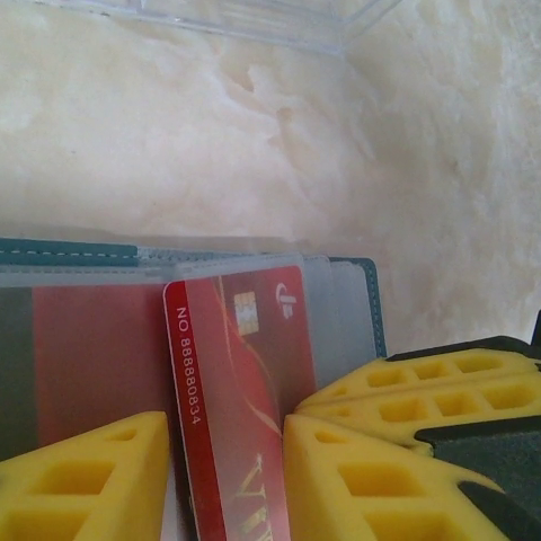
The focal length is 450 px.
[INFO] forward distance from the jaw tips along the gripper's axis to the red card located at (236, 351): 24 mm
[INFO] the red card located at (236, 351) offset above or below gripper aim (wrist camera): Up: 5 mm
